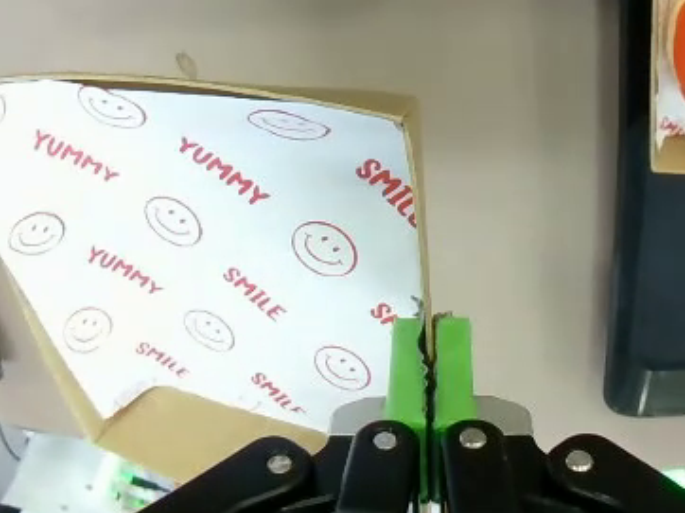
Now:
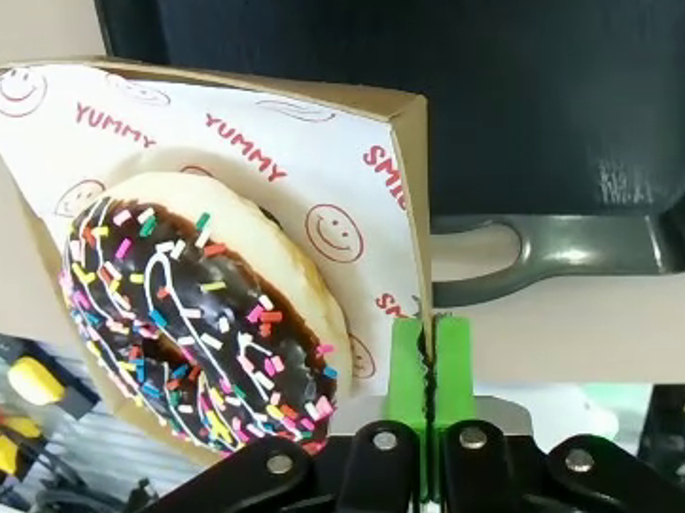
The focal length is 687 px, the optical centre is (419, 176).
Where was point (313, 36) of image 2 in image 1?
out of view
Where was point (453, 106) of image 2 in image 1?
out of view
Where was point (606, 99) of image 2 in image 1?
out of view
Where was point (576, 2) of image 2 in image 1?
out of view
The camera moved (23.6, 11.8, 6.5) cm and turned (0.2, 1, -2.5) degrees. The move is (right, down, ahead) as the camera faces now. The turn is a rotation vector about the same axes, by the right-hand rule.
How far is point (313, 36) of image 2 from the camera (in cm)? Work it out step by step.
In image 1: out of view, so can't triangulate
Depth by eye ≈ 30.3 cm
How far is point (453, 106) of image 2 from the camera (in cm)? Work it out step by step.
In image 1: out of view, so can't triangulate
Depth by eye ≈ 31.3 cm
